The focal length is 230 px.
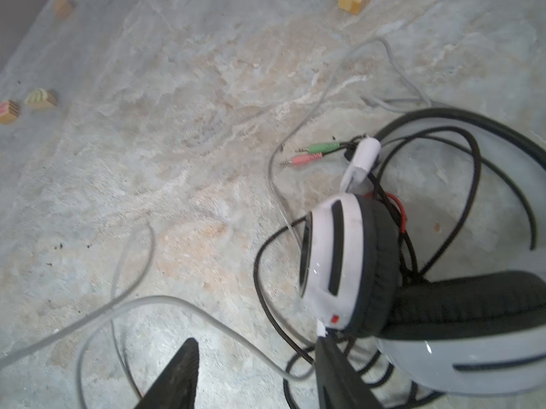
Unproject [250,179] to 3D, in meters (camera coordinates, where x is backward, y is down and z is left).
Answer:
(-0.278, -0.027, 0.029)

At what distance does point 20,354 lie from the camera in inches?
10.01

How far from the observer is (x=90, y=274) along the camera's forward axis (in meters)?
0.27

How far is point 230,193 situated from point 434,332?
218 mm

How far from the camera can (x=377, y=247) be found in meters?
0.14

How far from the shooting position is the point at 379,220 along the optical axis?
152mm

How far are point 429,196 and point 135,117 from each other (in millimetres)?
391

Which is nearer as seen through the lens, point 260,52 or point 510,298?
point 510,298

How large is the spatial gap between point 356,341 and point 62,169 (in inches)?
17.62

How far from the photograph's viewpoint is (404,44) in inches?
11.83

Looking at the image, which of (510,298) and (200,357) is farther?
(200,357)

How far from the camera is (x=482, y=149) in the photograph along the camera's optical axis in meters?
0.25

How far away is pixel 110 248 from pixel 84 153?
158mm

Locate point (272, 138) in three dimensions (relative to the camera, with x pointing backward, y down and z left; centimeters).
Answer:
(-29.0, -7.5, 0.2)

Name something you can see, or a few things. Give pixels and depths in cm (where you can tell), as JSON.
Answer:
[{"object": "tangled black cable", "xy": [257, 277]}, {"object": "black-and-white headset", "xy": [349, 258], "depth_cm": 14.2}]

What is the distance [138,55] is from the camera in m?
0.38

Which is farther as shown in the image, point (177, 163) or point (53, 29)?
point (53, 29)

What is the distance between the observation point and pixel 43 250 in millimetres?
294
